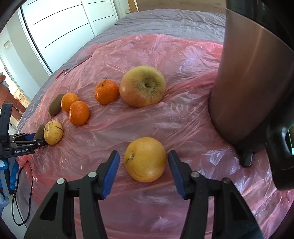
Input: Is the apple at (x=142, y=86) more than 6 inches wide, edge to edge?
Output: No
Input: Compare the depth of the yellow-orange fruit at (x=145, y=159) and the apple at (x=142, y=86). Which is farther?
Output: apple
